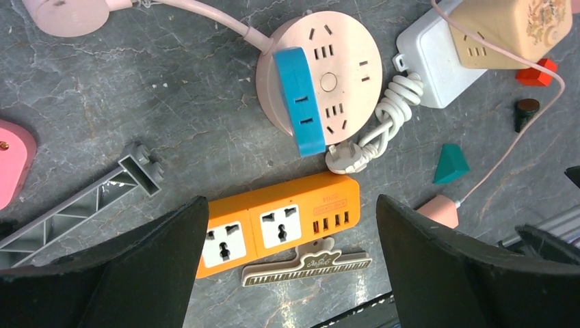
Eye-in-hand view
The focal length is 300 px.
> Moving from the white adapter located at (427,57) to the pink plug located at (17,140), does the horizontal pixel coordinate increase?
No.
> Considering only the pink plug and the white adapter, is the white adapter in the background or the foreground?
The background.
> Considering only the white adapter and the pink plug, is the white adapter in the foreground or the background?
The background.
> If the pink plug had been mistakenly moved to exactly where the white adapter is, which way would it need to go back in the image, right or left?
Left.
> If the image were displayed upside down on a monitor, which of the white adapter or the pink plug would a viewer see further down the screen?
The white adapter.
